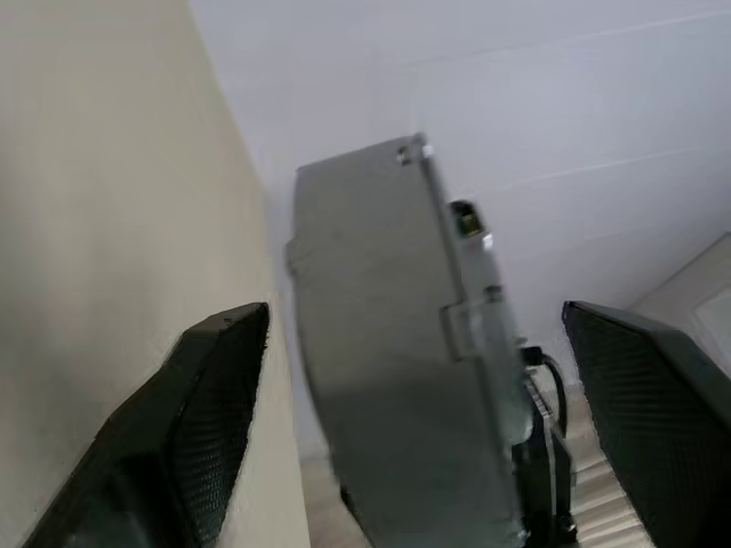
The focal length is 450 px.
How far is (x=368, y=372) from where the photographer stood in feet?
0.276

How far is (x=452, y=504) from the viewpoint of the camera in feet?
0.297

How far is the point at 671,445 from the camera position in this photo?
0.066 meters

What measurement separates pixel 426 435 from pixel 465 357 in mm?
17

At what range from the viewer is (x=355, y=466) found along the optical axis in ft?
0.285

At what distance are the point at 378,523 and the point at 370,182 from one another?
0.074 meters

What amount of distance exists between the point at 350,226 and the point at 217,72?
582 mm

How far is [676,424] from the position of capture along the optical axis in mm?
65

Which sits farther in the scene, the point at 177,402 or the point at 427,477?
the point at 427,477

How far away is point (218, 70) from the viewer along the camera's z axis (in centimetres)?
58.5

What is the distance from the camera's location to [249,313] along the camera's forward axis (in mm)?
90

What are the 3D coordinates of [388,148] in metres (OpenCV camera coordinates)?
(0.006, -0.031, 0.110)

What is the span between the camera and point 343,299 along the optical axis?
92 mm

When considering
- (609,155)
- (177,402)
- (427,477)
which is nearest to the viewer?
(177,402)

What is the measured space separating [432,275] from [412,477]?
4.0cm

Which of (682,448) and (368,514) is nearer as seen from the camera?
(682,448)

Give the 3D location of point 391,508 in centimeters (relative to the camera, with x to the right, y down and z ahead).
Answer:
(0.5, 4.7, 9.1)

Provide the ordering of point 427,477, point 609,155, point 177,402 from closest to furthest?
point 177,402
point 427,477
point 609,155

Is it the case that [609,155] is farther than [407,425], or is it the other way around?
[609,155]

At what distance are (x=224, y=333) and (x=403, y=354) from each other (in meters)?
0.033

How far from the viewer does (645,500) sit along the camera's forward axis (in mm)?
73

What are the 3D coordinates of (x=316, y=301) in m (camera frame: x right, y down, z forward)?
(-0.010, 0.005, 0.093)

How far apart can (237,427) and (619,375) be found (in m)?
0.068
